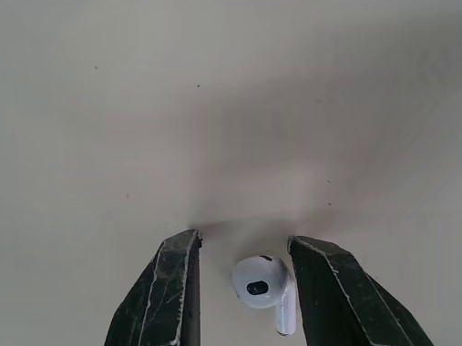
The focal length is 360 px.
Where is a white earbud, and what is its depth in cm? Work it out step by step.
Position in the image: (263, 284)
Endpoints: (257, 308), (288, 271)
Apparent size = √((288 − 257)² + (308 − 271)²) = 48 px
Physical size ≈ 1.5 cm
Depth = focal length × physical size ÷ apparent size = 360 × 1.5 ÷ 48 = 11.2 cm
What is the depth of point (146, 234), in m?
0.106
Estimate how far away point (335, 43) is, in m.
0.083
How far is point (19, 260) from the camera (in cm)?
11.0
